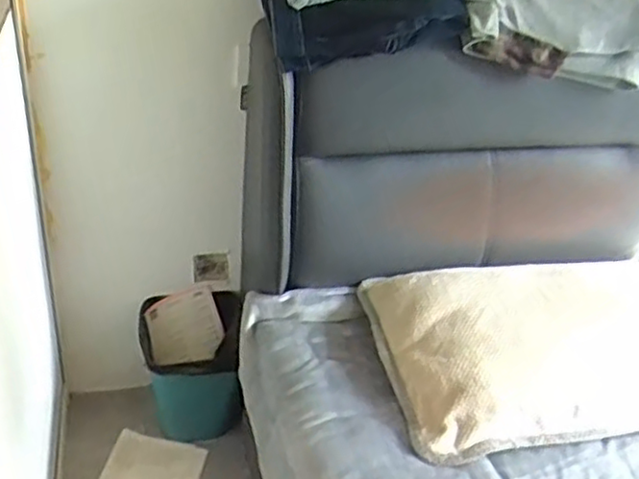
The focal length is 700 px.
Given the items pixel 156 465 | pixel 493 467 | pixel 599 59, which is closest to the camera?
pixel 493 467

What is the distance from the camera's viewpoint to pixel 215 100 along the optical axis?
4.990 ft

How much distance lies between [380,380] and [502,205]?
0.446 meters

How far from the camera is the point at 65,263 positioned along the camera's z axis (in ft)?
5.723

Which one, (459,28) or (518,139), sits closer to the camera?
(459,28)

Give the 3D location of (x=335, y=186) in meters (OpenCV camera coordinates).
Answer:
(0.031, -0.103, 1.347)

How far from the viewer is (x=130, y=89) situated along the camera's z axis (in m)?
1.577

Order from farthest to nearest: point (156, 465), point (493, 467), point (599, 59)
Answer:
point (156, 465) → point (599, 59) → point (493, 467)

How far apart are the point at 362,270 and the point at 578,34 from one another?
608 millimetres

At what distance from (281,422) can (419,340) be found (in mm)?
291

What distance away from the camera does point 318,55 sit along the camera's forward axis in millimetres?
1169

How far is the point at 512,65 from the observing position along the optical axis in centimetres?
126.2

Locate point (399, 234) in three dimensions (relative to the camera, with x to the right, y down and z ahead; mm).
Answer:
(162, -11, 1427)

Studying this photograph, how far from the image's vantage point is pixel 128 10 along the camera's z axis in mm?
1486

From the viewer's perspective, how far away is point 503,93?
1.299 m

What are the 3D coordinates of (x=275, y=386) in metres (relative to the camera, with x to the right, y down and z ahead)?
(-0.082, 0.271, 1.307)

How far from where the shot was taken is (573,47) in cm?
130.3

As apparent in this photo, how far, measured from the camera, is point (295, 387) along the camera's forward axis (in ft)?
4.153

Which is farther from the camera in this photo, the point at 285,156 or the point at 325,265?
the point at 325,265

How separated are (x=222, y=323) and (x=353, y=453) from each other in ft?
2.052

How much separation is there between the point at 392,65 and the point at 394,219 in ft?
1.072

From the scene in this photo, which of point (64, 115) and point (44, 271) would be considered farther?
point (64, 115)

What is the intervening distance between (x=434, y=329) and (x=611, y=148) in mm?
546
